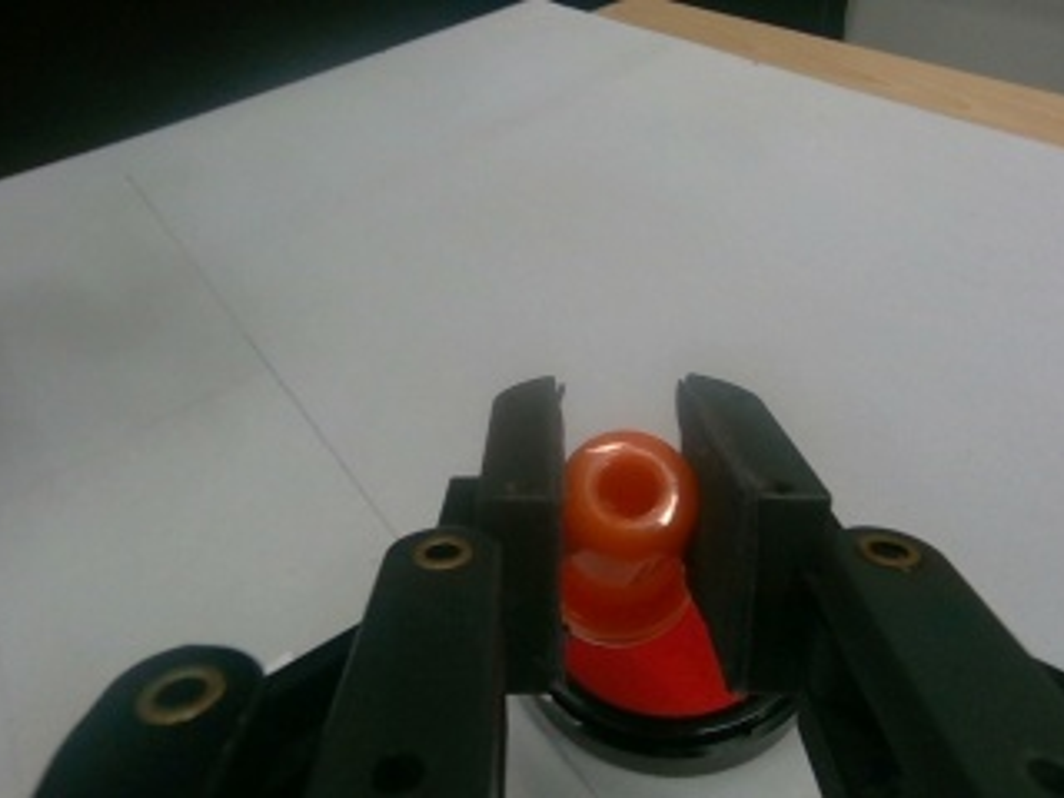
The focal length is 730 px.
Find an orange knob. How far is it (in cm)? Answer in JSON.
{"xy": [630, 503], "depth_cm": 9.1}
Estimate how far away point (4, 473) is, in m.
0.219
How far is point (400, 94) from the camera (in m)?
0.399
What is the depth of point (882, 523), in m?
0.174
